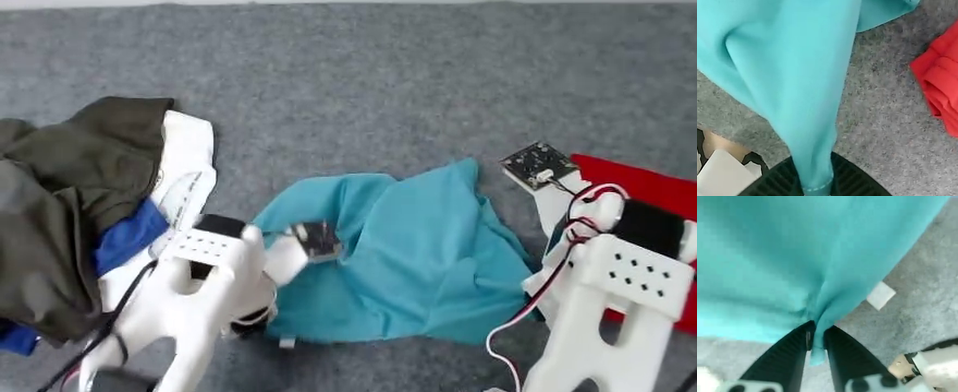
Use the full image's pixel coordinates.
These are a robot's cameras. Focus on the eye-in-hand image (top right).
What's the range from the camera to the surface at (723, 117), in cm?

22.3 centimetres

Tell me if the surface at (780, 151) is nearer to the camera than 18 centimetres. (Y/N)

N

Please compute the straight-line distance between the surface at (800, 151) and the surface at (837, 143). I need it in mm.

120 millimetres

